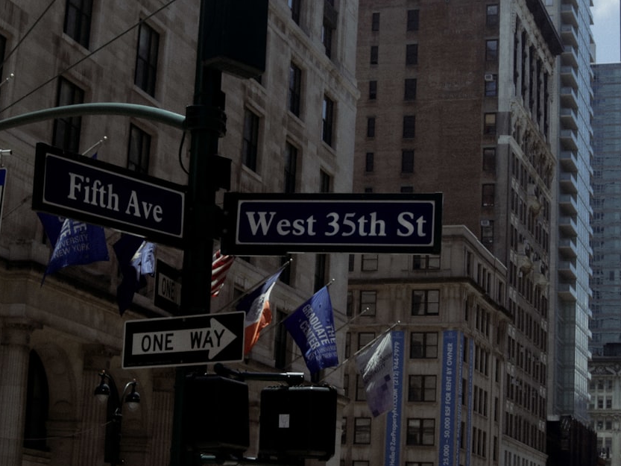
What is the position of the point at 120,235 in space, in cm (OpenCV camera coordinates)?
(-585, 7, 3846)

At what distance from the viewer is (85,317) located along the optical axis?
37341 mm

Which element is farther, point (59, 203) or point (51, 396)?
point (51, 396)

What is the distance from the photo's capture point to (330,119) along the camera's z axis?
59.1 metres

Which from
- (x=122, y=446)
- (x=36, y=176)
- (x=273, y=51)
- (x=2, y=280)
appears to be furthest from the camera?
(x=273, y=51)

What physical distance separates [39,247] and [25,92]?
14.4 feet

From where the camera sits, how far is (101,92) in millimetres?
38976

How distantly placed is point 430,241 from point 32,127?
1095 inches

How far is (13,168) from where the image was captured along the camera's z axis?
1359 inches

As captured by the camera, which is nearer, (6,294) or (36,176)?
(36,176)

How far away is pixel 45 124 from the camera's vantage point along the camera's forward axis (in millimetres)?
36391

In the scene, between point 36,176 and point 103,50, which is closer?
point 36,176

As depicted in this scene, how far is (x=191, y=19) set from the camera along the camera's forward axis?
45.5 m

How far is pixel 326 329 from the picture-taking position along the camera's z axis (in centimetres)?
3980

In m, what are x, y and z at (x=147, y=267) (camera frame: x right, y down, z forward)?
(-4.17, 0.88, 32.04)

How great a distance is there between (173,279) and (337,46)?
5071cm

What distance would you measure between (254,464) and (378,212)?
2.15 m

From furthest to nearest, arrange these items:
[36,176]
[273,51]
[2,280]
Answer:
[273,51] → [2,280] → [36,176]

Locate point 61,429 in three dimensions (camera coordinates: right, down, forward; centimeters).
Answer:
(-753, 593, 3784)

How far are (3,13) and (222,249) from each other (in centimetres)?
2719

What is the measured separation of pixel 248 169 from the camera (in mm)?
49311

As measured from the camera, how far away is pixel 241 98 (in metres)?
49.2

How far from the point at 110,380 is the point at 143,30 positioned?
12091mm
